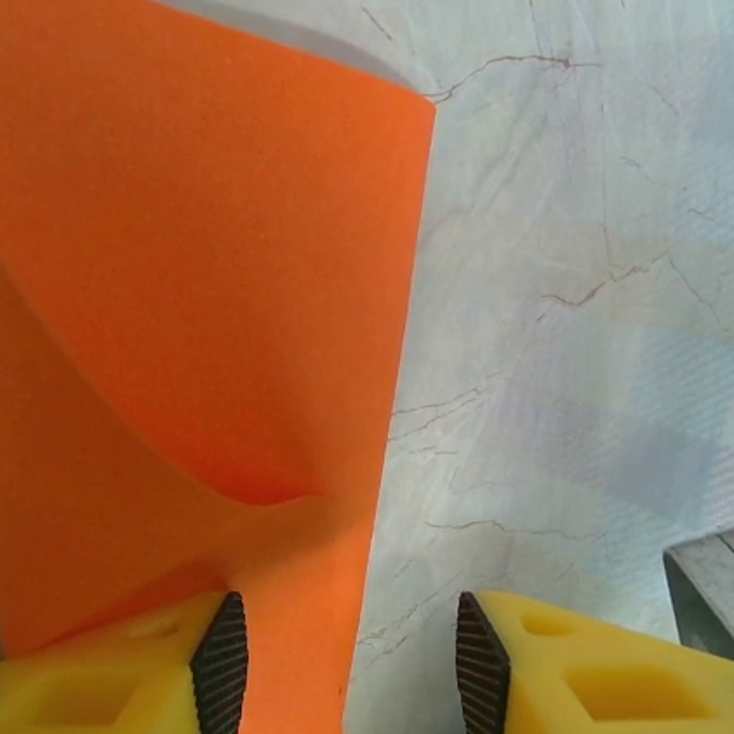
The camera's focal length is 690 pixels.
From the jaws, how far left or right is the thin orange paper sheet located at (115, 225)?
2.4 centimetres to the left.
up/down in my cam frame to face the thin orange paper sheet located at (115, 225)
Up.
